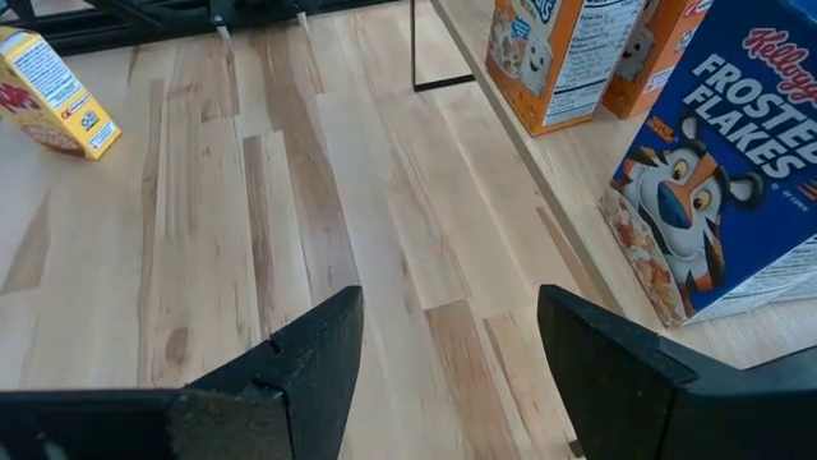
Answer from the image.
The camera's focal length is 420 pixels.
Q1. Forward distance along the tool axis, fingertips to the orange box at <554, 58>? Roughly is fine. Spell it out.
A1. one hundred twenty-eight millimetres

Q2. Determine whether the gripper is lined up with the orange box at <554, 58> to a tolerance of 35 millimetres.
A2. no

